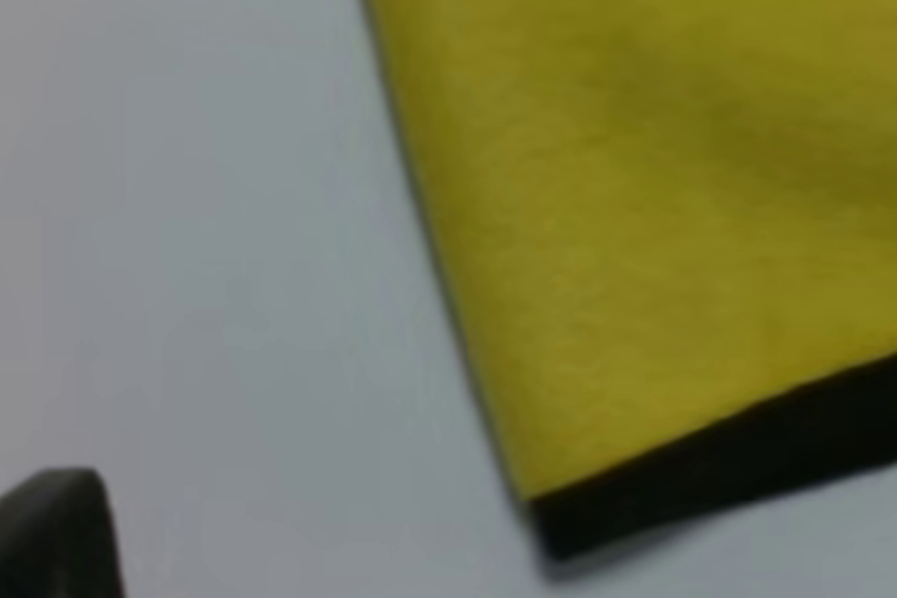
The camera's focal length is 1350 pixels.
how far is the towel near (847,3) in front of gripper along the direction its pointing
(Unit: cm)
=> 8.8
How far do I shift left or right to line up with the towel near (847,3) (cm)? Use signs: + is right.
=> +3.4
